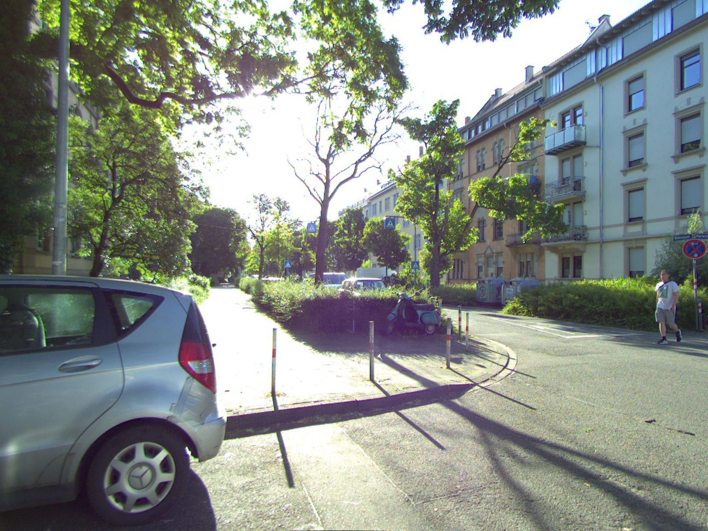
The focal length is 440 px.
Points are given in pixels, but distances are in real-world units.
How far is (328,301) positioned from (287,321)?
2.43 metres

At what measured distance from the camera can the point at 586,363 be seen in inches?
321

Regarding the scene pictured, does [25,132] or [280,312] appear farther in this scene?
[280,312]

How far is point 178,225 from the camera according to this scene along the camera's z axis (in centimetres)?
1644

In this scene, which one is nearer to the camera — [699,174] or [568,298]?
[568,298]

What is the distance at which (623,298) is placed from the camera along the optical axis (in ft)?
50.4

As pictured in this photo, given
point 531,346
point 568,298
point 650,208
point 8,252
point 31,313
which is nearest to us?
point 31,313

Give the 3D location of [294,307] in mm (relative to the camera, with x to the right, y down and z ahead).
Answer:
(-1683, 1158, 12316)

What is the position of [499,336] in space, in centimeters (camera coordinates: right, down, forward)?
(388, 184, 1172)

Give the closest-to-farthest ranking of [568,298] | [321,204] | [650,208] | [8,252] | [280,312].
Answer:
[8,252], [280,312], [321,204], [568,298], [650,208]

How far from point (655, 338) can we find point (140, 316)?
480 inches

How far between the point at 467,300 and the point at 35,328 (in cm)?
2380

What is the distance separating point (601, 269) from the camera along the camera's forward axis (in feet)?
95.8

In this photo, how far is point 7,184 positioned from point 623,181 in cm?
3059

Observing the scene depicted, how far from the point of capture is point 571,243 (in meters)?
30.4

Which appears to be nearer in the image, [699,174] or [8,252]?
[8,252]

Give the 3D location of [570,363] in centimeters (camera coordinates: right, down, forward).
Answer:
(402, 175, 822)

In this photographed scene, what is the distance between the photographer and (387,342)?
9946 mm

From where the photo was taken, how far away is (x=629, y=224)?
2724cm

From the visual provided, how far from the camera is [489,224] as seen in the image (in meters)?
41.5

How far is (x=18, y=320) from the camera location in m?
3.37

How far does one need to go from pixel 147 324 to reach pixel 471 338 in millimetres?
9385

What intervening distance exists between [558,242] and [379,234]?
48.2 feet
